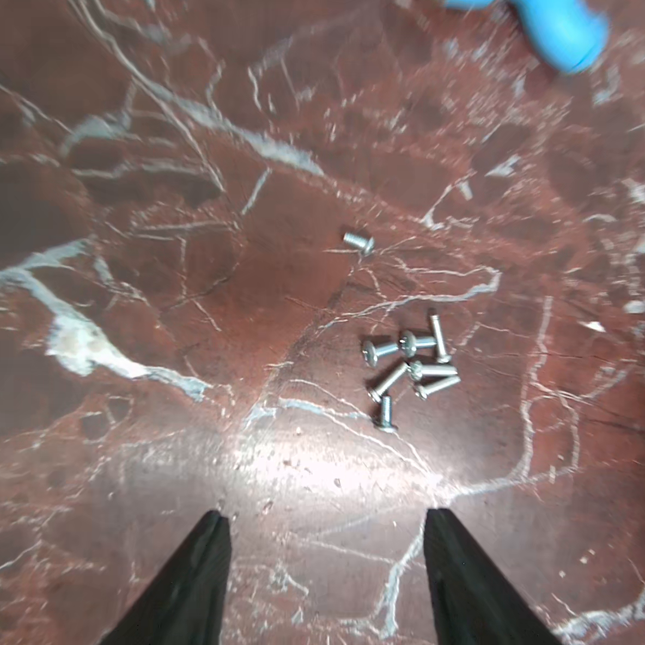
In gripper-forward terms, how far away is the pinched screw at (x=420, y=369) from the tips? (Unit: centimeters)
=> Something like 8.3 centimeters.
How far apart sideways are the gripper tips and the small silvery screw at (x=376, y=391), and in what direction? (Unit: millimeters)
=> Something like 23 millimeters right.
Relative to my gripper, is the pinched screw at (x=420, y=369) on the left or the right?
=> It's right for the pinched screw at (x=420, y=369).
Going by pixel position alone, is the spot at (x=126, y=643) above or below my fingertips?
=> The spot at (x=126, y=643) appears below the fingertips in the picture.
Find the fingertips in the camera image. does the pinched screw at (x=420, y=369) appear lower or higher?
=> The pinched screw at (x=420, y=369) is higher in the camera image.
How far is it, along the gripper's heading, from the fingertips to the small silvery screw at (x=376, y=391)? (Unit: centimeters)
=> It's 7.7 centimeters.
